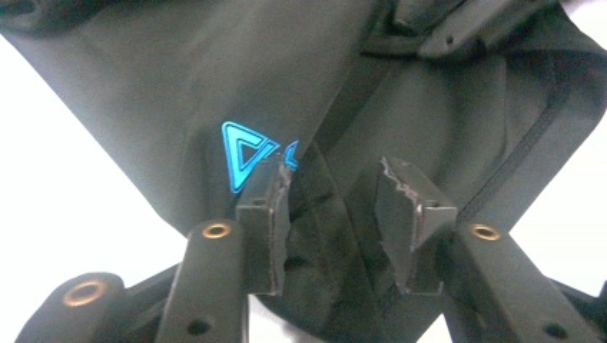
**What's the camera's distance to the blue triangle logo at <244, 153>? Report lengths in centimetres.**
9.9 cm

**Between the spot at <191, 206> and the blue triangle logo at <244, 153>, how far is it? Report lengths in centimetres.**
2.3 cm

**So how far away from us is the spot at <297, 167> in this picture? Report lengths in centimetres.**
10.2 cm

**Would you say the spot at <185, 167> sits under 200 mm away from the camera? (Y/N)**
Y

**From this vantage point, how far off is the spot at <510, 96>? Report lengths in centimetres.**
12.3 cm

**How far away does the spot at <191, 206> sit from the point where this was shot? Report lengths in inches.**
3.8 in

